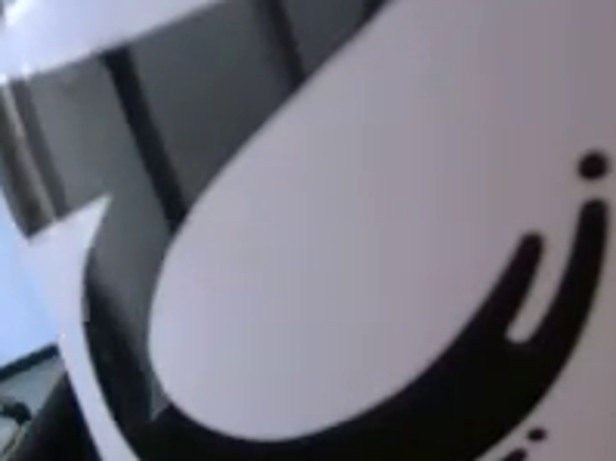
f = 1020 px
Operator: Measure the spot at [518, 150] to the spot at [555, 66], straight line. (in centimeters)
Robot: 0.4 cm
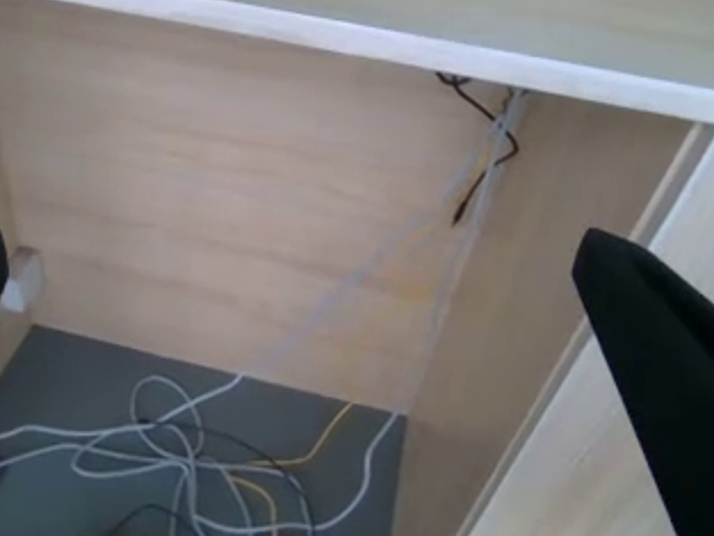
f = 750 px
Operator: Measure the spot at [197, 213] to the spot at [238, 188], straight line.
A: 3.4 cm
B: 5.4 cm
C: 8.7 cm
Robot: C: 8.7 cm
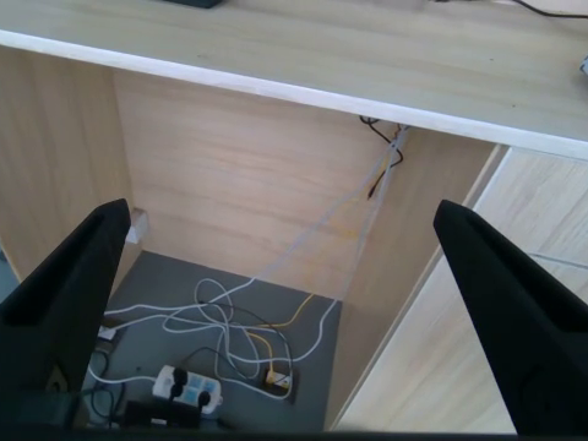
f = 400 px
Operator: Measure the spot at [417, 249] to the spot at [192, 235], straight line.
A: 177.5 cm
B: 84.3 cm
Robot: B: 84.3 cm
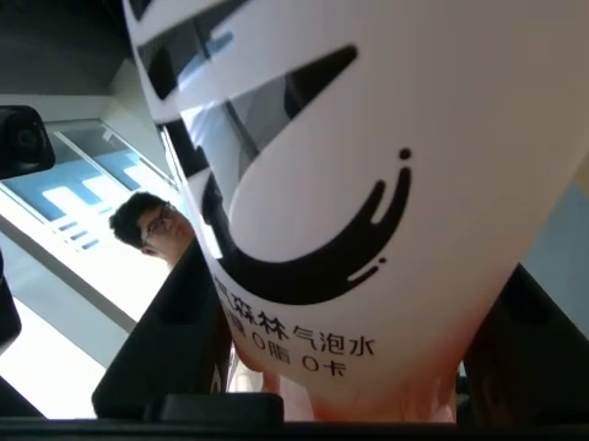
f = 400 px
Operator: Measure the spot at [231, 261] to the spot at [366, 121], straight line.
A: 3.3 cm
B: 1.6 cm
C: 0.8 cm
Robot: A: 3.3 cm
